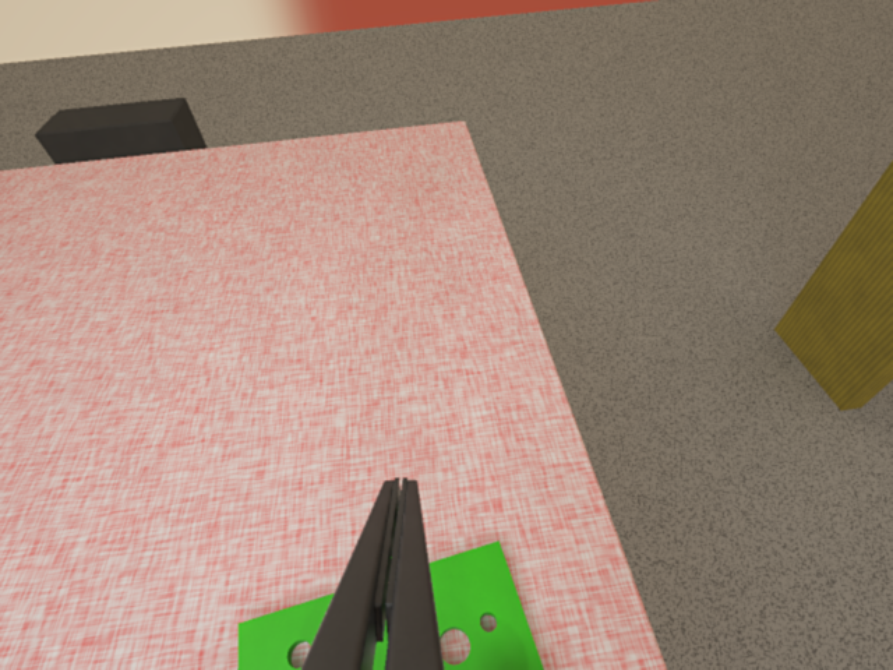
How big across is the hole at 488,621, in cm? 1.0 cm
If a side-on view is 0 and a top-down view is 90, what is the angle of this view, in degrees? 48°
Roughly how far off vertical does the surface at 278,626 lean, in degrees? 90°
